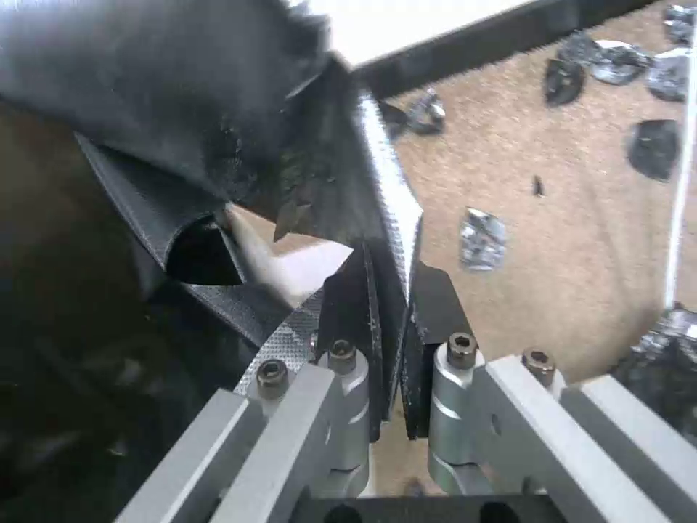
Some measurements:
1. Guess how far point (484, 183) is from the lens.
About 45.0 centimetres
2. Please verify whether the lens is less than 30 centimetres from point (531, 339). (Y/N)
N
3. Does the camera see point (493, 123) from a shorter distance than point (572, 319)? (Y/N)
N
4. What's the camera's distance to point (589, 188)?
About 41.5 centimetres
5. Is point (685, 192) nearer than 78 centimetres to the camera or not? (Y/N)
Y
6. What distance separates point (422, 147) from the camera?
About 48.9 centimetres
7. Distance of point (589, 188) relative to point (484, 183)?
About 12.0 centimetres
